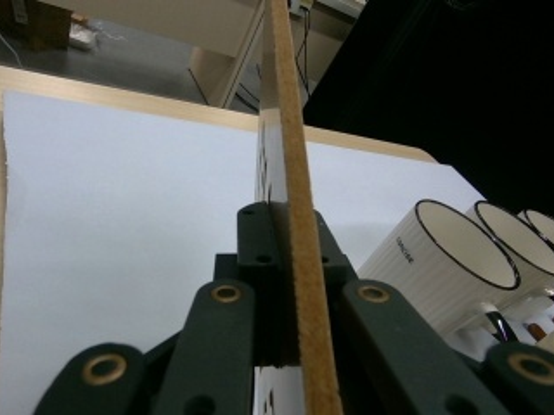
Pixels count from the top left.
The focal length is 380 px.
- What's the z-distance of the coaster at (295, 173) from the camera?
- around 75 millimeters
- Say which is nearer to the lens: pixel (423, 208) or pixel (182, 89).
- pixel (423, 208)
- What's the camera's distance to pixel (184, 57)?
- around 2325 millimeters
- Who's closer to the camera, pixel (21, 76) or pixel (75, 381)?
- pixel (75, 381)
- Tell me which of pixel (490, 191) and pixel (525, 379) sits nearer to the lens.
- pixel (525, 379)
